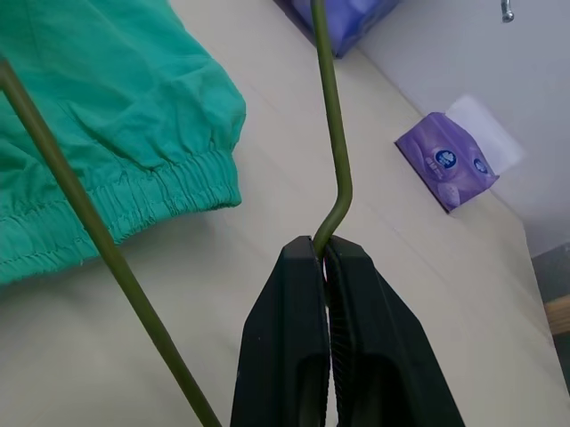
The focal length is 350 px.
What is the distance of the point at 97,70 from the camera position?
0.482 ft

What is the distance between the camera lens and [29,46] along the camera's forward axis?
0.479 ft

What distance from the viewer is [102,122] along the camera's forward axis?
13.0 centimetres

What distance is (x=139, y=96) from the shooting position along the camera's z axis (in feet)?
0.484

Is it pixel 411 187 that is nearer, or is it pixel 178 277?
pixel 178 277

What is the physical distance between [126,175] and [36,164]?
0.096 ft

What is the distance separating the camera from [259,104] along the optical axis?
0.948 feet

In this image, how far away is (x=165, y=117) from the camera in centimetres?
14.6

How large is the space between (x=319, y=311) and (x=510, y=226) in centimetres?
66.5

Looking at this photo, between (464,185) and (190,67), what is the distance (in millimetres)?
372

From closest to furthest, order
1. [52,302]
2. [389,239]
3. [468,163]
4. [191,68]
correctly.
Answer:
[52,302] → [191,68] → [389,239] → [468,163]

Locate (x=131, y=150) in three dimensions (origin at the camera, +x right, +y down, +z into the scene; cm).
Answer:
(-5.8, -2.4, 13.5)

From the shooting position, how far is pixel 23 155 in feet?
0.377

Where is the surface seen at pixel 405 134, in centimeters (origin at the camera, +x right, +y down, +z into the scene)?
(16.1, -10.2, 45.6)

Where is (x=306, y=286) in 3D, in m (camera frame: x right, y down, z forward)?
(0.005, 0.015, 0.070)

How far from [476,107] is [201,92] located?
45.2 cm

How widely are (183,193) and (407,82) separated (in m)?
0.577

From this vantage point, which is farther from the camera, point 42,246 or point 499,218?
point 499,218

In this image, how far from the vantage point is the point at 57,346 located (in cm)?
11.2

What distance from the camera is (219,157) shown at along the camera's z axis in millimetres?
154

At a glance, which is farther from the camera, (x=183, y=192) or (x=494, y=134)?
(x=494, y=134)

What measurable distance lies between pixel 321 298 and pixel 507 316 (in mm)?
411

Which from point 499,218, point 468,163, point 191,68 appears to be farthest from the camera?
point 499,218
